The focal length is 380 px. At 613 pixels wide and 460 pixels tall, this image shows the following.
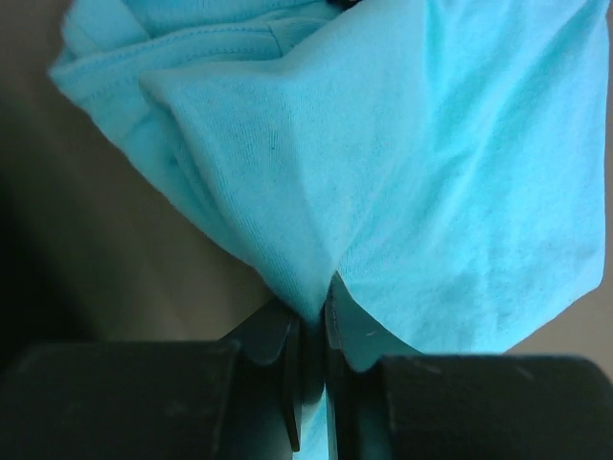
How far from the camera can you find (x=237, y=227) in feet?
0.35

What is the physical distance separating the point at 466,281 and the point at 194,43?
16.1cm

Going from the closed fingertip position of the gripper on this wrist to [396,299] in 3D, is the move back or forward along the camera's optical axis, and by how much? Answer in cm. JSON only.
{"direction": "forward", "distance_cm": 2.8}

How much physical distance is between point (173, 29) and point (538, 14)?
16.4cm

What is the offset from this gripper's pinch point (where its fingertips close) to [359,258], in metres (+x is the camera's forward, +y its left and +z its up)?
(0.014, -0.020, 0.007)

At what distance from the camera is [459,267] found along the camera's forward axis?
0.19m

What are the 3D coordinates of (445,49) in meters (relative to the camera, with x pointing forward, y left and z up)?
(0.158, -0.057, 0.077)

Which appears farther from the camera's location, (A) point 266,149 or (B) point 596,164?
(B) point 596,164

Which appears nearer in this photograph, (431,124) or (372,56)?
(372,56)

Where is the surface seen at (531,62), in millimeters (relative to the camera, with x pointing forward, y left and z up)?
(180, -107, 82)

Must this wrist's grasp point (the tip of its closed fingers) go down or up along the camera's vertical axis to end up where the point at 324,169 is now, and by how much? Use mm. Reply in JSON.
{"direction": "up", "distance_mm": 40}

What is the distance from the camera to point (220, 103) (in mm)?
107

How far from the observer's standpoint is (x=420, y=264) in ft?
0.58

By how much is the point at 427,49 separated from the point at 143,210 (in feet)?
0.44

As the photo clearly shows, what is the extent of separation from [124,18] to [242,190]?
7.1 centimetres

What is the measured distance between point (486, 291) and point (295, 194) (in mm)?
130

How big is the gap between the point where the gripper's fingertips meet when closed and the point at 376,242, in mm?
35

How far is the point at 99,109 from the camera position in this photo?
12.0 cm

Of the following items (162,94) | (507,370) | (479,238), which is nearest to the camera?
(507,370)

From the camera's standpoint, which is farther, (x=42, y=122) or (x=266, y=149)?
(x=42, y=122)

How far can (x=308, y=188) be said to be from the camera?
0.12m

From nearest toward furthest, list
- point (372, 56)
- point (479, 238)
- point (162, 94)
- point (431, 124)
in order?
point (162, 94) → point (372, 56) → point (431, 124) → point (479, 238)

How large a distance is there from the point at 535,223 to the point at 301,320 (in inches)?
6.50

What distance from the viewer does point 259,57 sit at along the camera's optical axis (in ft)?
0.44

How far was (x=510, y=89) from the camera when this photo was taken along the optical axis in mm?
180

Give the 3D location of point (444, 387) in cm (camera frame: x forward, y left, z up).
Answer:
(3.2, -1.1, -1.3)

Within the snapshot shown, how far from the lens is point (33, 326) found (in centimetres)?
14.8
